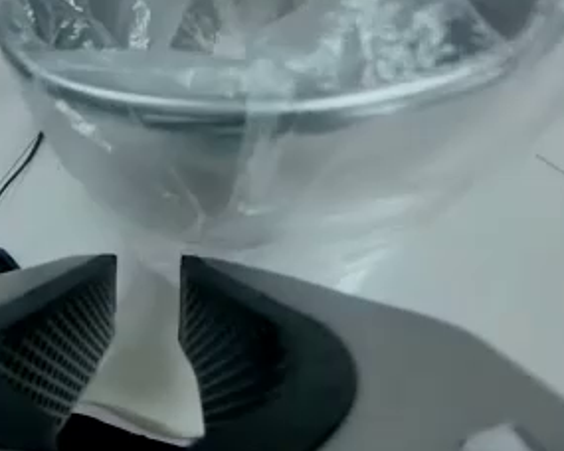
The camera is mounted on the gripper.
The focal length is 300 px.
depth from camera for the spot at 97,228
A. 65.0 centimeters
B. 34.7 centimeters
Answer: B. 34.7 centimeters
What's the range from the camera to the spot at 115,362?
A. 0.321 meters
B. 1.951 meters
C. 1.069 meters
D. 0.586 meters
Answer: A. 0.321 meters
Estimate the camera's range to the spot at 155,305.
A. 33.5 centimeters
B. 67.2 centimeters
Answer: A. 33.5 centimeters
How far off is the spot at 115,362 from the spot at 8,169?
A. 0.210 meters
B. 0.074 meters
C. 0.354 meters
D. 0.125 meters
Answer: C. 0.354 meters
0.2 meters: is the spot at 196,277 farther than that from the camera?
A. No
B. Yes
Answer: A. No
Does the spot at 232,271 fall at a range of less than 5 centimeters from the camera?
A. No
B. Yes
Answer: A. No
